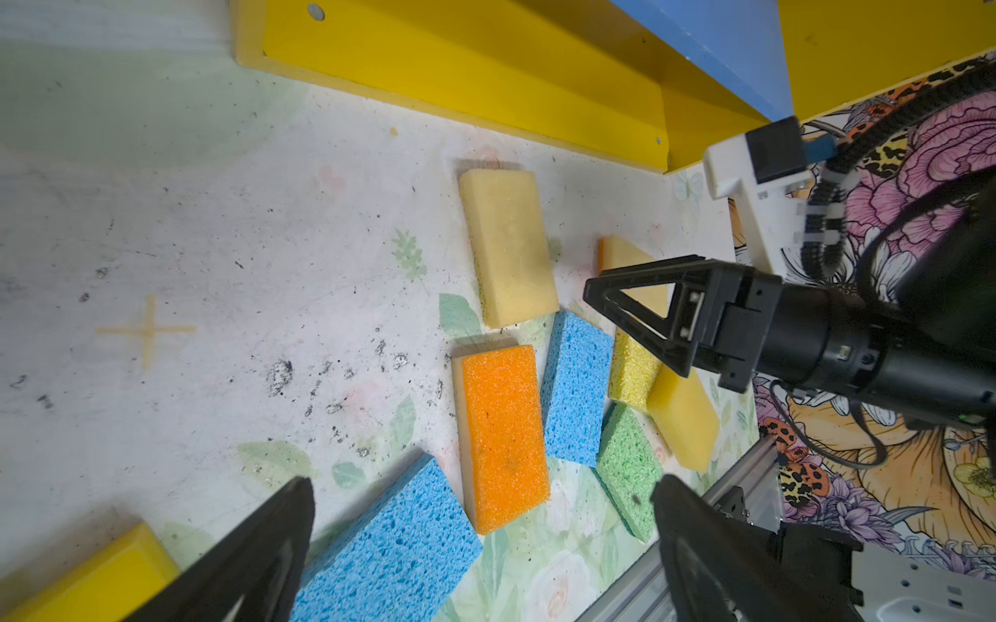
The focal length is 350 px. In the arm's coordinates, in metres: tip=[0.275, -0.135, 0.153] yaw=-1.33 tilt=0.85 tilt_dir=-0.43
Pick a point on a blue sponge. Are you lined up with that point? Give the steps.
Blue sponge: pixel (393, 543)
Where the gripper would land if lowered vertically: (340, 424)
Offset right in the image ≈ 0.031 m
Offset up in the image ≈ -0.064 m
Image right, in the arm's axes = (cos(yaw), sin(yaw)) = (cos(-1.33), sin(-1.33)) = (0.238, -0.971)
Image up, in the arm's axes = (-sin(yaw), cos(yaw)) = (0.971, 0.238)
Move = offset right × image right + offset up × image up = 0.031 × (0.238, -0.971) + (-0.064) × (0.971, 0.238) = (-0.055, -0.045) m
New position = tip + move = (0.275, -0.135) + (-0.055, -0.045) = (0.220, -0.180) m
Length of the move = √((-0.055)² + (-0.045)²) = 0.071 m
Lined up (within 0.02 m)? 0.071 ≥ 0.02, so no
